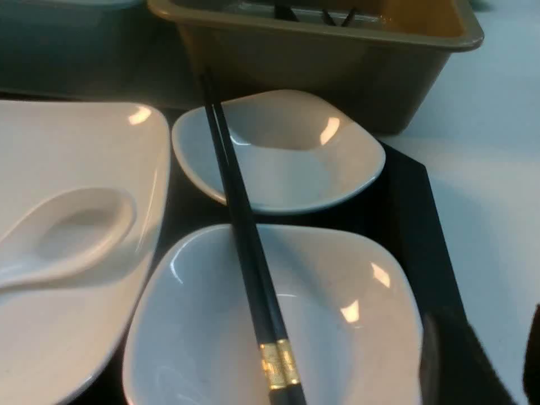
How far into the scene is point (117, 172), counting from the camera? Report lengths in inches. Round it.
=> 13 inches
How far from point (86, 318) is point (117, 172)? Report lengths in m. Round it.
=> 0.11 meters
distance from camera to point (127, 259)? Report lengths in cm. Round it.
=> 28 centimeters
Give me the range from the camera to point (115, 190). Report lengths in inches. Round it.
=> 12 inches
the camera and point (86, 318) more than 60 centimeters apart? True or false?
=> False
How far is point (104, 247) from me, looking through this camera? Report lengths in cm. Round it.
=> 28 centimeters
